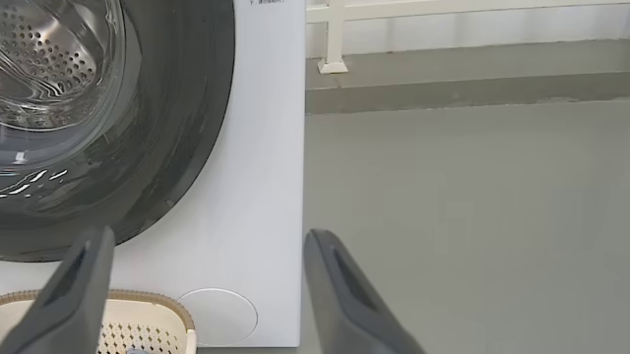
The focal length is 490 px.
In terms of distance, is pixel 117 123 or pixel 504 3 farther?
pixel 504 3

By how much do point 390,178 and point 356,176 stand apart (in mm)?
61

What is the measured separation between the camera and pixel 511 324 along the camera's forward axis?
69.5 centimetres

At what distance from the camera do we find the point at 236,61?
417mm

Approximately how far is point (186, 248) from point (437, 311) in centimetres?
36.4

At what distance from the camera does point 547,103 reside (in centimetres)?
126.8

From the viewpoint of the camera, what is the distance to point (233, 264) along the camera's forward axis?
536mm

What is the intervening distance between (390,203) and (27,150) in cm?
63.4

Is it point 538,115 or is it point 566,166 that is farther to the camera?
point 538,115

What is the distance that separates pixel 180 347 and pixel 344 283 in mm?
494

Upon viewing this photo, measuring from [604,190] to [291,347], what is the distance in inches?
25.17

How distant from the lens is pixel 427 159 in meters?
1.055

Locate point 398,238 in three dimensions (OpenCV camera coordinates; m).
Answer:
(0.125, 0.097, 0.838)

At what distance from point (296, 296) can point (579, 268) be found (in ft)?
1.448

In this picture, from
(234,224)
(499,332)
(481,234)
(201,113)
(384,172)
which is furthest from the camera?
(384,172)

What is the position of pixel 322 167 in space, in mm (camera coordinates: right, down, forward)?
(10, -20, 1021)

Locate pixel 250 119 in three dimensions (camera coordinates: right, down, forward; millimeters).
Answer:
(-59, -53, 447)

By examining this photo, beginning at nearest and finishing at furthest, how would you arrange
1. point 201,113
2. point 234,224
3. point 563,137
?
point 201,113 < point 234,224 < point 563,137

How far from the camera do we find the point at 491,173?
101.0 cm

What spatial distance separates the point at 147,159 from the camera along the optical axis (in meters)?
0.411

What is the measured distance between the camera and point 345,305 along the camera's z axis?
9.4 centimetres

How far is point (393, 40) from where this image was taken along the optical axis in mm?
1382

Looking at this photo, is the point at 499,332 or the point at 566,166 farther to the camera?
the point at 566,166
